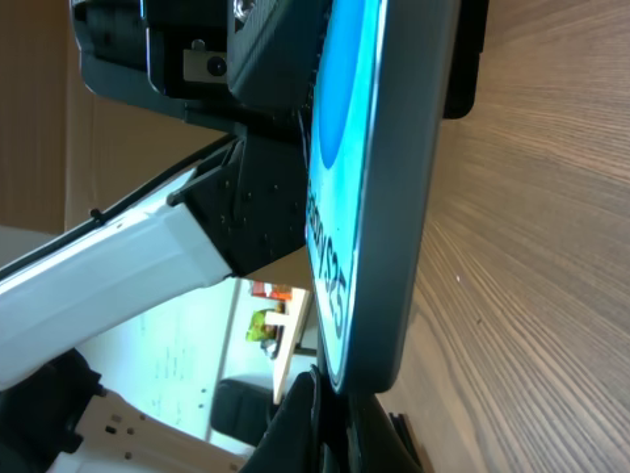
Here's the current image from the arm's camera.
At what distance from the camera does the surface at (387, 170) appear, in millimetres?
The estimated depth of the surface at (387, 170) from the camera is 44 mm.
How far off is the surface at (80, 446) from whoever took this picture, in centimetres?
The depth of the surface at (80, 446) is 30.4 cm.
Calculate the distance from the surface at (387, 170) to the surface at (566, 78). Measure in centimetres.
The vector from the surface at (387, 170) to the surface at (566, 78) has a length of 39.8 cm.
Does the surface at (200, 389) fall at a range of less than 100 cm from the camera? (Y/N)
N
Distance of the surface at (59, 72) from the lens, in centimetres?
The distance from the camera to the surface at (59, 72) is 79.4 cm.
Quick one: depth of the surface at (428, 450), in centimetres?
The surface at (428, 450) is at a depth of 46.5 cm.
